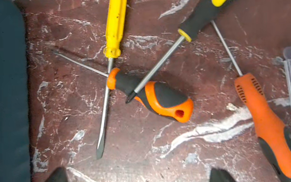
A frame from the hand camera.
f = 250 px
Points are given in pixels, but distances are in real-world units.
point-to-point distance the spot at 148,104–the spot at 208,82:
6 cm.
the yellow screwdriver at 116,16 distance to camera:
22 cm.
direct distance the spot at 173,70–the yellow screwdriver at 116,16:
7 cm.
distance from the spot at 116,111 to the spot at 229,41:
12 cm.
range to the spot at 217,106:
23 cm.
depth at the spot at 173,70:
23 cm.
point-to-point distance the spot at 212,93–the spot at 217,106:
1 cm.
